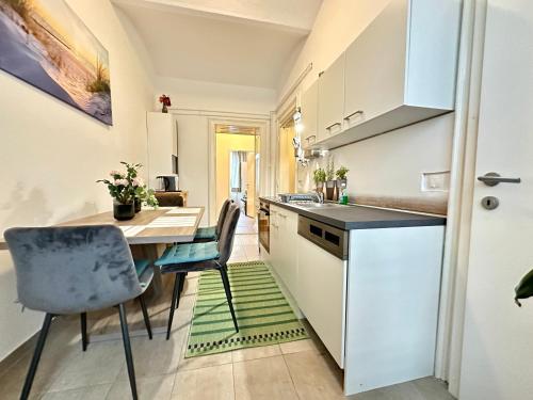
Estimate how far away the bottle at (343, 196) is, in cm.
208.1
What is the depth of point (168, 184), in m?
3.678
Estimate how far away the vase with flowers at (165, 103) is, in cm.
367.2
